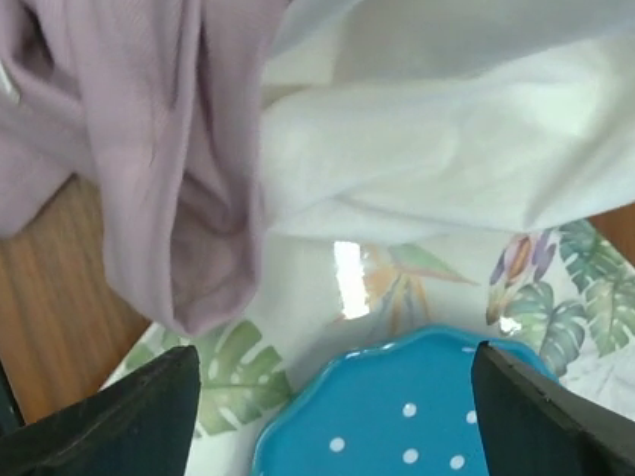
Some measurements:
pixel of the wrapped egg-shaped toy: wrapped egg-shaped toy not found
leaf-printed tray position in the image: (x=222, y=383)
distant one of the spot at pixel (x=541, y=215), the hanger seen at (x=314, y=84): can't see any hanger
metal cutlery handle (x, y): not in this picture
